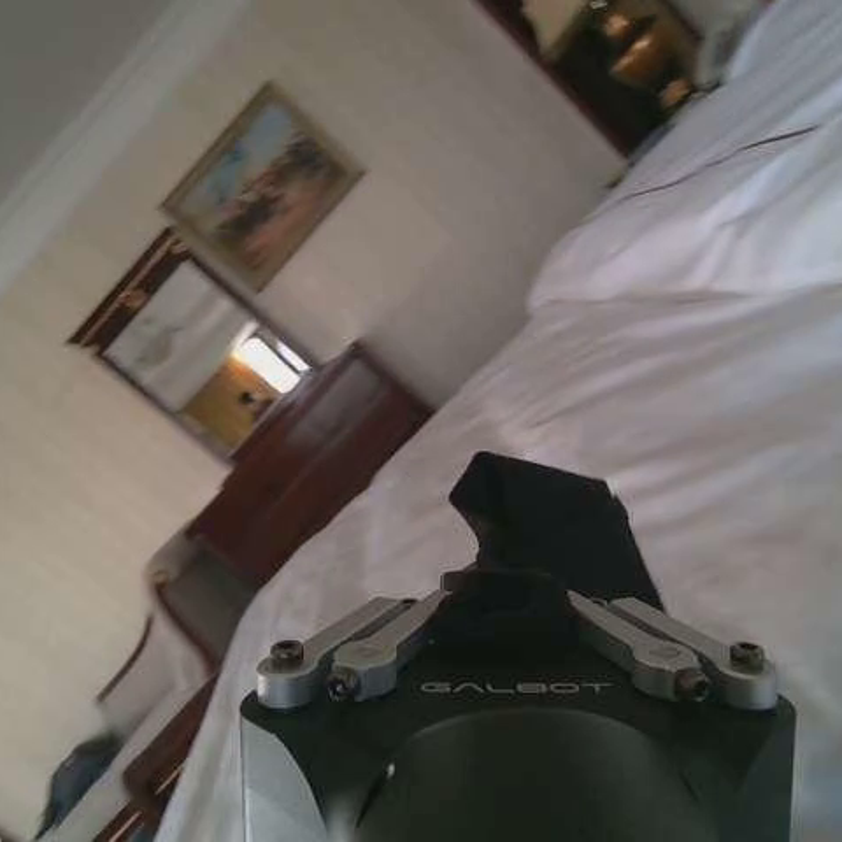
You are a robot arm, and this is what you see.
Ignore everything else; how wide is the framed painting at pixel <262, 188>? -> approx. 0.81 m
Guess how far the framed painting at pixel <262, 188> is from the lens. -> approx. 3.35 m
